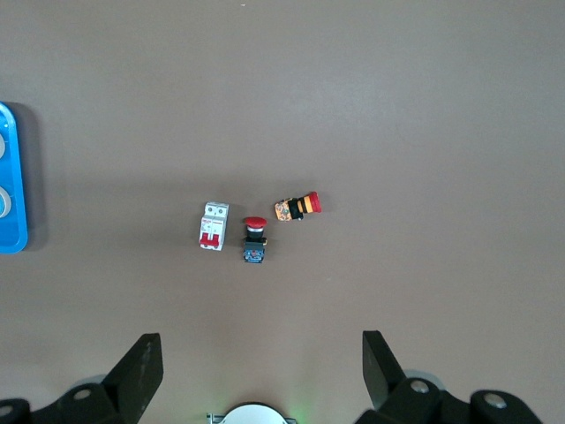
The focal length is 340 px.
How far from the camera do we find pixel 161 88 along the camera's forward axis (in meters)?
0.570

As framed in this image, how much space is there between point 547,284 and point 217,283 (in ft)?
2.088

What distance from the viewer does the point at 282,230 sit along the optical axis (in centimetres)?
62.7

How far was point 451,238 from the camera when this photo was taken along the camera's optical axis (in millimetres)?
632

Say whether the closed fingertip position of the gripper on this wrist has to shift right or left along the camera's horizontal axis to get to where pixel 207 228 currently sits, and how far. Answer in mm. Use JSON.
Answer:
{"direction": "left", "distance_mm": 116}

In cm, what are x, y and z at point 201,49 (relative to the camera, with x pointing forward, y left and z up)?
(55.6, 13.6, 26.9)

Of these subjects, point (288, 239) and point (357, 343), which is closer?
point (288, 239)

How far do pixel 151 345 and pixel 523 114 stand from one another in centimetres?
68.0

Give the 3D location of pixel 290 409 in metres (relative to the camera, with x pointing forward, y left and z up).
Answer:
(0.717, -0.011, -0.414)

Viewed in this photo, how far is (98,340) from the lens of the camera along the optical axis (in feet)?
2.220

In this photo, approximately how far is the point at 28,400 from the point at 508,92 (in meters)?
1.099

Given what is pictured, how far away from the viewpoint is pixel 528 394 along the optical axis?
710 mm

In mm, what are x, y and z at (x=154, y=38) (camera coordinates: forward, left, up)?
(552, 211, 285)

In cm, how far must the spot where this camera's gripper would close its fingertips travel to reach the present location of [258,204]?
45.9

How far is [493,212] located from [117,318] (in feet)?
2.429

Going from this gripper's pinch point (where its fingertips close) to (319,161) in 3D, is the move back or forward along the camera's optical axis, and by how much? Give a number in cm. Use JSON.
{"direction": "forward", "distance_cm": 43.4}

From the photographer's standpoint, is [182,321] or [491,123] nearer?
[491,123]

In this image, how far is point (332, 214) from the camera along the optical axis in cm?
62.0

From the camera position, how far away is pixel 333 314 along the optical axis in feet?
2.185

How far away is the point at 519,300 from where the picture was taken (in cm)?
66.2

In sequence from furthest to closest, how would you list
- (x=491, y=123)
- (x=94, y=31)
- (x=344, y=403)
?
1. (x=344, y=403)
2. (x=491, y=123)
3. (x=94, y=31)

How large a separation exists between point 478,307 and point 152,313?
63.9 cm

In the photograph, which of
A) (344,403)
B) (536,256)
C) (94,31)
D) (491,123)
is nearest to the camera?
(94,31)

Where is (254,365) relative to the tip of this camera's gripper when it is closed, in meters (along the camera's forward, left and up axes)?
(0.527, 0.050, -0.248)

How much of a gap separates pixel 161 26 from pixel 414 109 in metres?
0.439

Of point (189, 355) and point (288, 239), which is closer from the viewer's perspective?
point (288, 239)

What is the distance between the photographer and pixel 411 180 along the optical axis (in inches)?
23.89
